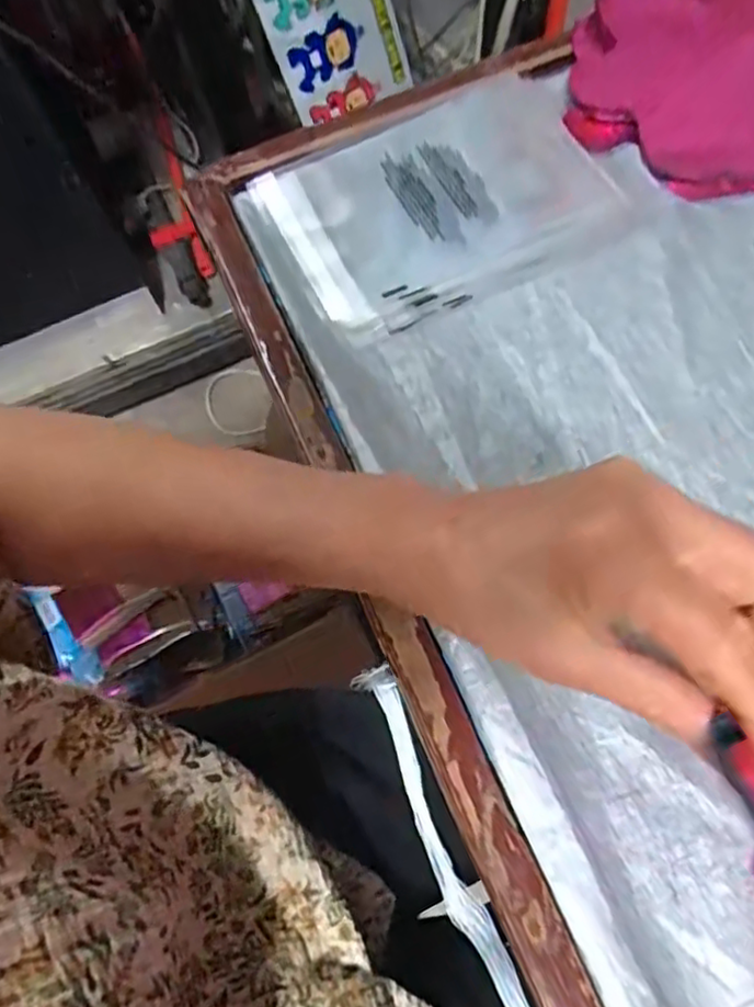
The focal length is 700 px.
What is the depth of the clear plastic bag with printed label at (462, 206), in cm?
42.1
